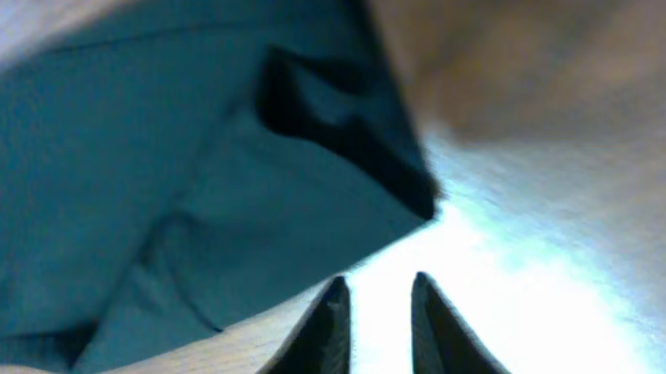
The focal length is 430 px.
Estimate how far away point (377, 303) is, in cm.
15.0
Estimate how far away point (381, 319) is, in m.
0.151
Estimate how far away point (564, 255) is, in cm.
12.9
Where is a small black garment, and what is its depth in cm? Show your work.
Location: (192, 167)
Edges: (99, 21), (220, 331)
Apparent size = √((220 - 99)² + (331 - 21)²) = 333 px
Actual size ≈ 12.2 cm
Depth = focal length × actual size / apparent size = 430 × 12.2 / 333 = 15.8 cm
